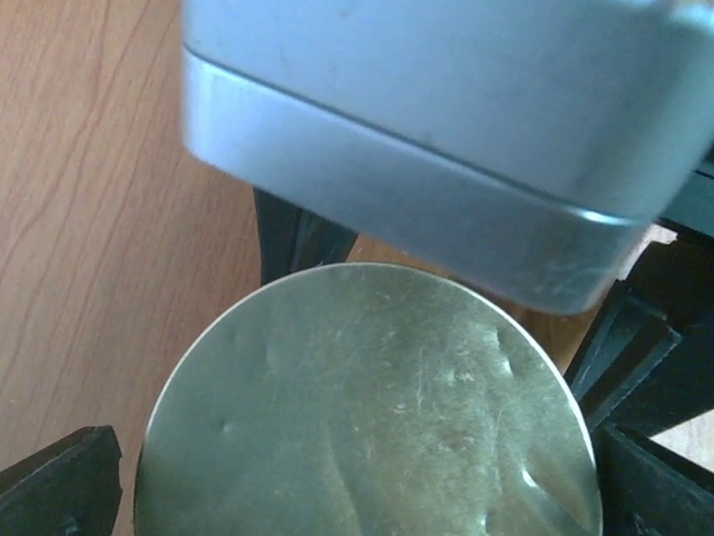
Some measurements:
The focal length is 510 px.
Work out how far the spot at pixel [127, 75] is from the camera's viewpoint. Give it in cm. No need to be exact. 19 cm
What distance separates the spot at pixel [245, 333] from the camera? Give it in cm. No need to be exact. 10 cm
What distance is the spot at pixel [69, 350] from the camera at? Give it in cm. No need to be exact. 17 cm
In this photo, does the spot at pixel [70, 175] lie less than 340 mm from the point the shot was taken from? yes
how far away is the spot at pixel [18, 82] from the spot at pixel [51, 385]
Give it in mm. 119 mm
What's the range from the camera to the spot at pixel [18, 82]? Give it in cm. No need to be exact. 19 cm
